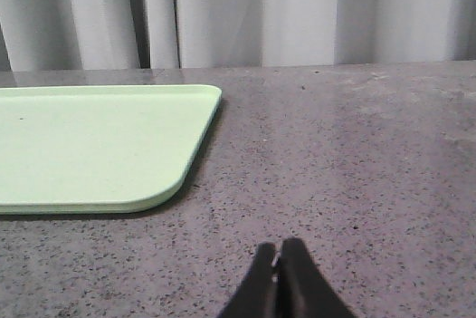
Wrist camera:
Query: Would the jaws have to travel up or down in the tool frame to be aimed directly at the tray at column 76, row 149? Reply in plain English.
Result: Shift down.
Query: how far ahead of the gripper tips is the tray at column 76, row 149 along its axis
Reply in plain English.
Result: About 273mm along the axis.
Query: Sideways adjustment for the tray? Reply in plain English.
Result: Something like 183mm left.
